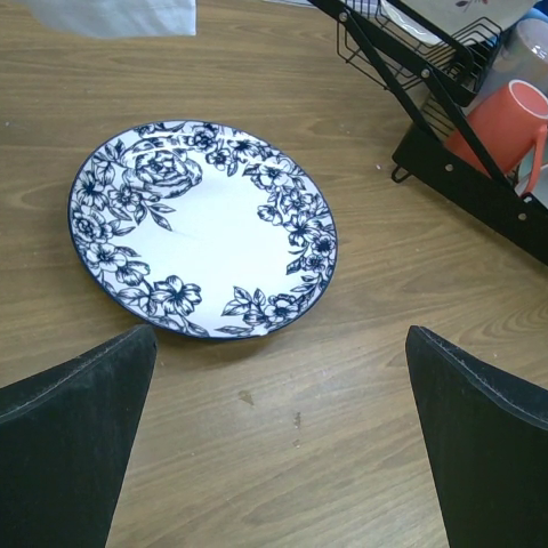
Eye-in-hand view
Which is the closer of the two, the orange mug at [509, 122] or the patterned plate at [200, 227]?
patterned plate

